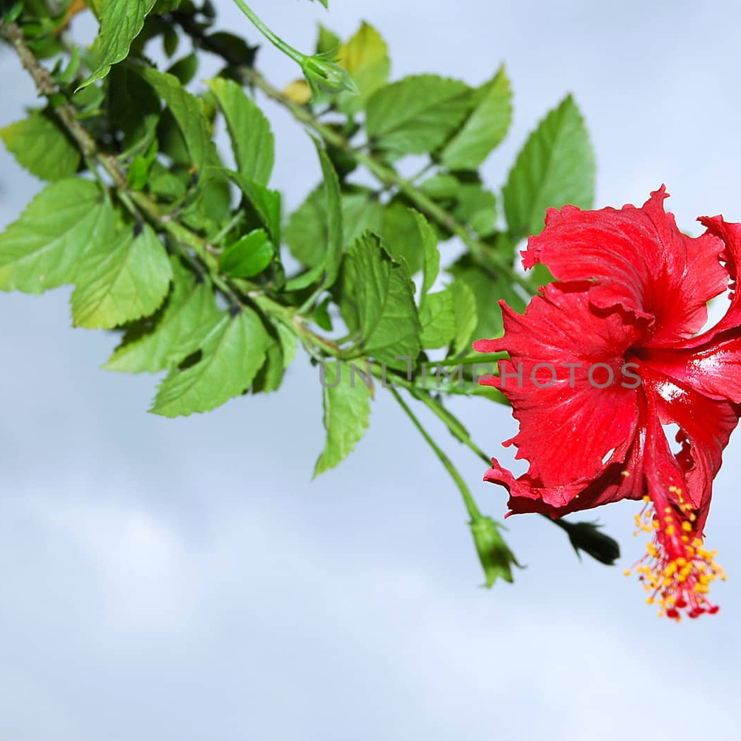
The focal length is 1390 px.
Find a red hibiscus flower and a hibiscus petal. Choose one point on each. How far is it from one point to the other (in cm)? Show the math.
Red hibiscus flower: pixel (635, 378), depth ~ 43.5 cm
Hibiscus petal: pixel (566, 385), depth ~ 41.9 cm
Offset across the image ~ 2.3 cm
Depth offset = 43.5 - 41.9 = 1.6 cm
Distance = sqrt(offset across the image**2 + depth offset**2) = sqrt(2.3**2 + 1.6**2) = 2.8 cm
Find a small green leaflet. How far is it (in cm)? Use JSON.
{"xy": [47, 238], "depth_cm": 51.9}
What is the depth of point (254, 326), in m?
0.505
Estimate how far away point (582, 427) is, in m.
0.424
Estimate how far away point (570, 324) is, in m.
0.414
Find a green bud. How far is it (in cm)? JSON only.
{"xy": [492, 551], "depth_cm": 48.1}
